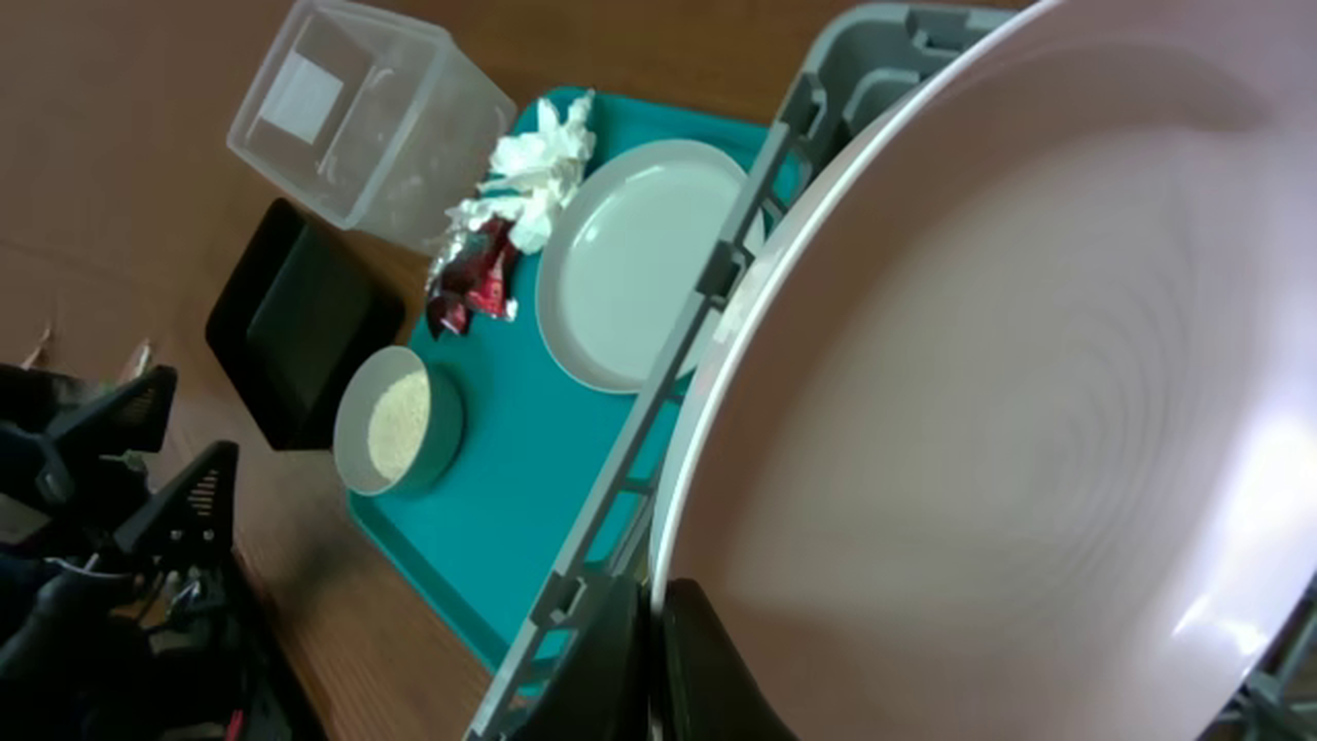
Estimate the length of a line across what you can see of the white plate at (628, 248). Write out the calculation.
Physical size ≈ 18.2 cm
Edges: (565, 370), (683, 141)
Apparent size = √((683 - 565)² + (370 - 141)²) = 258 px
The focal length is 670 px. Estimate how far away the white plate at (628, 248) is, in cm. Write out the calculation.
Distance = focal length × physical size / apparent size = 670 × 18.2 / 258 = 47.3 cm
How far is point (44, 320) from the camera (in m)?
0.85
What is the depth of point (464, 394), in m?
0.55
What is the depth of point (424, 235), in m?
0.59
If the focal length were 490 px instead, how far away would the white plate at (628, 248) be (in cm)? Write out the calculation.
Distance = focal length × physical size / apparent size = 490 × 18.2 / 258 = 34.6 cm
